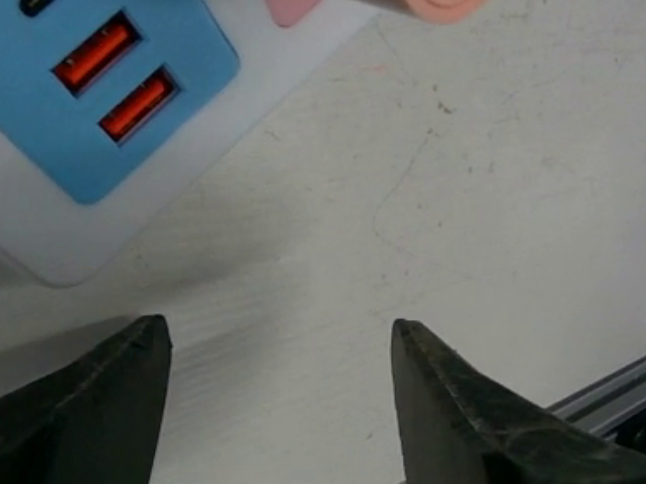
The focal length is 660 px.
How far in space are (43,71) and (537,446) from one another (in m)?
0.08

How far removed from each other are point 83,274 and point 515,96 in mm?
142

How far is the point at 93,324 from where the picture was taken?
0.478ft

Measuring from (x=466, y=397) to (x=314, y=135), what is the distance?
0.272 ft

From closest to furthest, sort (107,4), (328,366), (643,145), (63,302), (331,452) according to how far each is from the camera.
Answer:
(107,4) < (63,302) < (328,366) < (331,452) < (643,145)

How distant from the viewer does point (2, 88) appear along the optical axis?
0.279ft

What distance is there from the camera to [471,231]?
216mm

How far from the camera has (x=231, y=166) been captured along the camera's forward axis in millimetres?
150

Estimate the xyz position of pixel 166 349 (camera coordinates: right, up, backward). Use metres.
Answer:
(-0.035, -0.024, -0.147)

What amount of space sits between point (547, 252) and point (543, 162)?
4.2 cm

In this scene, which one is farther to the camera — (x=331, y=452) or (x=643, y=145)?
(x=643, y=145)

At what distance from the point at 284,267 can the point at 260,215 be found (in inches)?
0.75

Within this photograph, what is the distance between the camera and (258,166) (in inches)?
6.08

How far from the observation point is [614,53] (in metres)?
0.22

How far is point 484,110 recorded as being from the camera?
7.62 inches

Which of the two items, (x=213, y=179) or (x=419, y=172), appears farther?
(x=419, y=172)

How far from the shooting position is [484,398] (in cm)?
9.6

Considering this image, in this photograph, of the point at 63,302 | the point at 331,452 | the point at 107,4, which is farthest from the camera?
the point at 331,452

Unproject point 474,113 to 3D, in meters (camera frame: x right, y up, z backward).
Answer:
(0.043, 0.036, -0.191)

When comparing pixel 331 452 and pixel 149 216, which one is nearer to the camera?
pixel 149 216

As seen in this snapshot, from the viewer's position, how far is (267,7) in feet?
0.34

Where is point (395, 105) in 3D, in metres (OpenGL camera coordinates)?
(0.018, 0.035, -0.171)

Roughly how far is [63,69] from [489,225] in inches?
6.26
